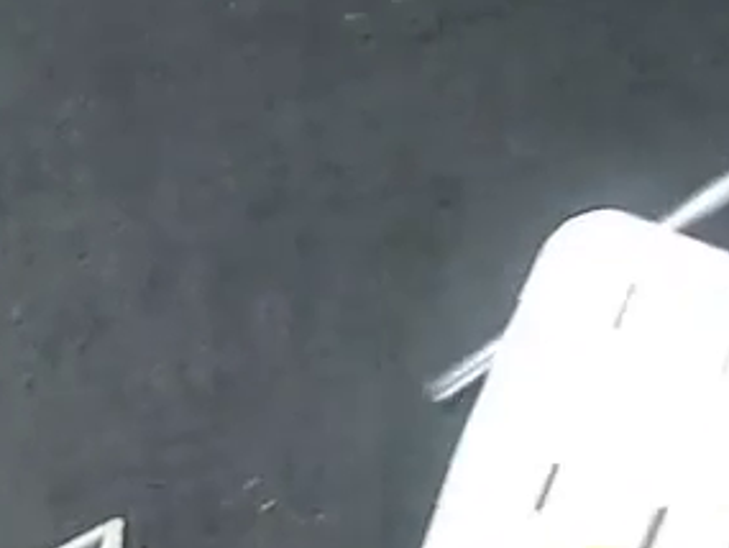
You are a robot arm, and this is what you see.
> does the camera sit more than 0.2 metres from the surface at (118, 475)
No.
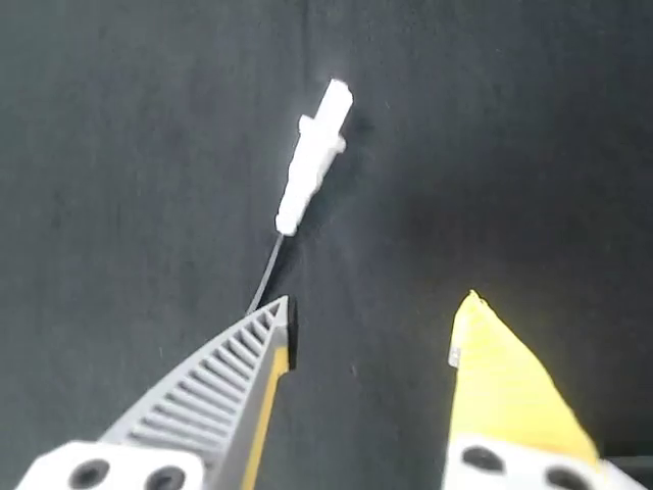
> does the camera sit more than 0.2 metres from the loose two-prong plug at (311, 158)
No.
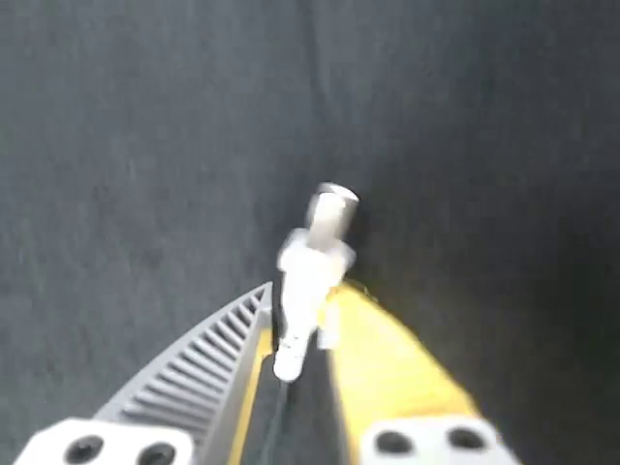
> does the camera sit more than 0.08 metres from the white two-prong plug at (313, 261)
Yes.
